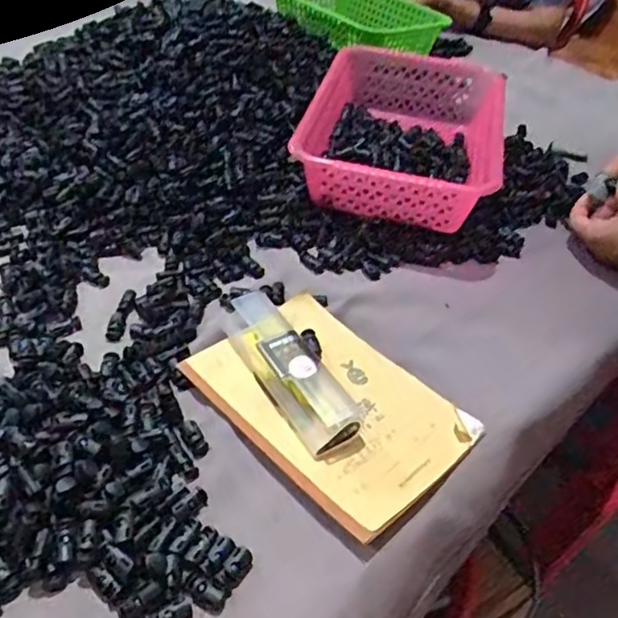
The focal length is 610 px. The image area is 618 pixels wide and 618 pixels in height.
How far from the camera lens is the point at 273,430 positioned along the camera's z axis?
46.0 centimetres

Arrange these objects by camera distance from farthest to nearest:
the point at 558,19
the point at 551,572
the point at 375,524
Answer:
1. the point at 558,19
2. the point at 551,572
3. the point at 375,524

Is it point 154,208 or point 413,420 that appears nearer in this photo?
point 413,420

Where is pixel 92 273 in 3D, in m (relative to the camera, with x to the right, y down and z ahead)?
(-0.209, -0.034, 0.585)

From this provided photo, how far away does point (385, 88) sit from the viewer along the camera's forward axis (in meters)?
0.812

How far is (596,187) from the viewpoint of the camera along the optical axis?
2.224 feet

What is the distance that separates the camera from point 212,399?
0.479 metres

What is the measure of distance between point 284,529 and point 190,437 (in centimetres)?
9.8

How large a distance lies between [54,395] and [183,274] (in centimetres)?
18.7

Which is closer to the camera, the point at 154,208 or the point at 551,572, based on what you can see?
the point at 154,208

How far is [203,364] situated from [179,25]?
19.22 inches

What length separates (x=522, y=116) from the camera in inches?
47.02

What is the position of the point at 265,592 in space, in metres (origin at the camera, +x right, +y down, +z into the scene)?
(-0.028, 0.180, 0.386)

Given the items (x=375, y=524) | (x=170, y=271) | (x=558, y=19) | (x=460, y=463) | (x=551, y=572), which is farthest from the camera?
(x=558, y=19)

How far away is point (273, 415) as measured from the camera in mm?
470

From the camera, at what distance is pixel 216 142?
2.217ft

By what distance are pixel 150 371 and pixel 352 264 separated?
0.227m

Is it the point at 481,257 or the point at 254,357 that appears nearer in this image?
the point at 254,357

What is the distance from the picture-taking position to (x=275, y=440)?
17.85 inches

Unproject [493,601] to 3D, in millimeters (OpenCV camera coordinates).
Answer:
(191, 302, 626)

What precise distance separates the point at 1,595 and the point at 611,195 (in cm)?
66.1

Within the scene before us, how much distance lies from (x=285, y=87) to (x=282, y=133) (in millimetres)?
88

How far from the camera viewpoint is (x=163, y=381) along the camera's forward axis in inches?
19.39
